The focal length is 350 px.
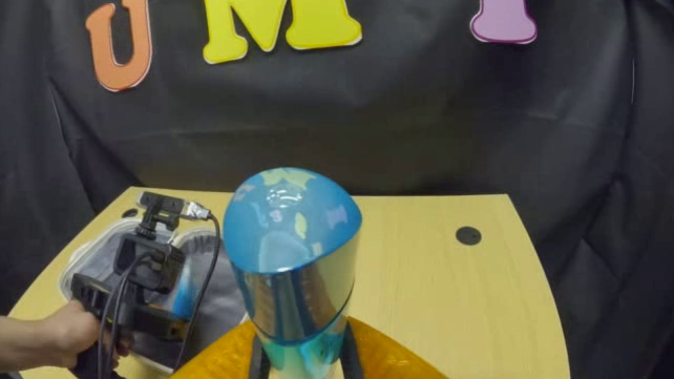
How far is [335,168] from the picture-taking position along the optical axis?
0.772m

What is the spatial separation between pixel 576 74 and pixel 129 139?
125.8 centimetres

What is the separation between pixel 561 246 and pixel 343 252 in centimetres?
101.4

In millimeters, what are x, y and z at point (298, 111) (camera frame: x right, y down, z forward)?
(-82, -192, 698)

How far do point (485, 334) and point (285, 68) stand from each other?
678 mm

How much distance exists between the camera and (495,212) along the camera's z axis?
26.65 inches

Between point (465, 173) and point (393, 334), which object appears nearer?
point (393, 334)

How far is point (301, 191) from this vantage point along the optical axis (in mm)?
82

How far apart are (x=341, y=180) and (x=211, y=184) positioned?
1.270 feet

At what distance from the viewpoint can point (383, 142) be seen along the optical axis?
27.91 inches

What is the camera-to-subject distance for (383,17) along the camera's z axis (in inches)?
21.61

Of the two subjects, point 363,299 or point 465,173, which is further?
point 465,173

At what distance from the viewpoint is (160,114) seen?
2.670 ft

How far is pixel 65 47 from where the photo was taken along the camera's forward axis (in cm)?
75.3

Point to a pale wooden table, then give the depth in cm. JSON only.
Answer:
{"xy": [471, 311], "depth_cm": 46.7}

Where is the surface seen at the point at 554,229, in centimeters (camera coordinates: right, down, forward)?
(61.6, 13.7, 77.8)

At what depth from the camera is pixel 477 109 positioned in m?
0.627

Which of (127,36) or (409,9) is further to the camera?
(127,36)
